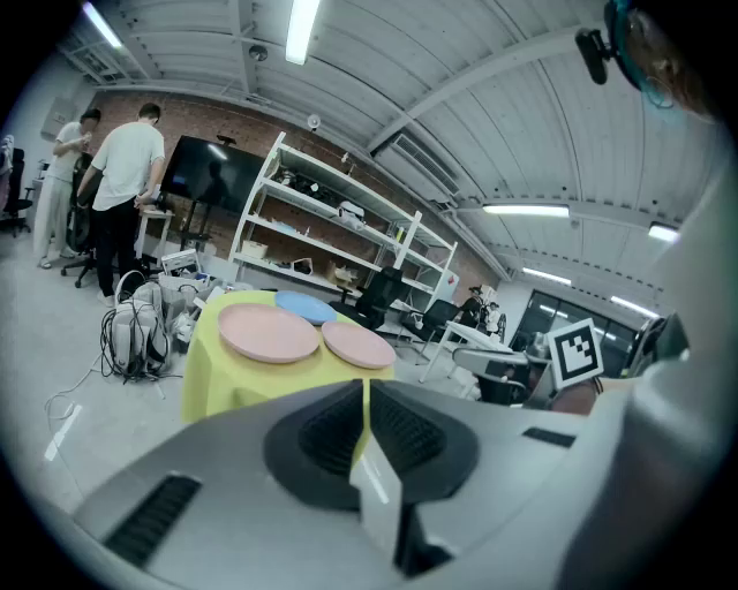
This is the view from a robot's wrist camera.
[request] Give the depth of the point at <466, 233> relative to the camera. (in m) No need to be exact. Reply in plain English.
[reply] The point at <466, 233> has a depth from the camera of 3.3 m.
[request] At what distance from the camera does the point at <318, 244> appear, in m? No need to be exact. Reply in plain English.
[reply] The point at <318, 244> has a depth from the camera of 1.9 m.
[request] How far is the point at <511, 244> from where the picture was taken, in m? No need to be exact. Reply in plain English.
[reply] The range from the camera to the point at <511, 244> is 3.5 m.
[request] Under 0.3 m from the camera, the point at <362, 358>?
[reply] No.
[request] Tell me how far into the scene the point at <459, 235> sits, measured from the camera. (in m) No need to be exact. Reply in plain English.
[reply] From the lens, the point at <459, 235> is about 3.6 m away.
[request] Give me the range from the camera to the point at <394, 287>. (in m) No need to be exact. Reply in plain English.
[reply] The estimated depth of the point at <394, 287> from the camera is 2.1 m.
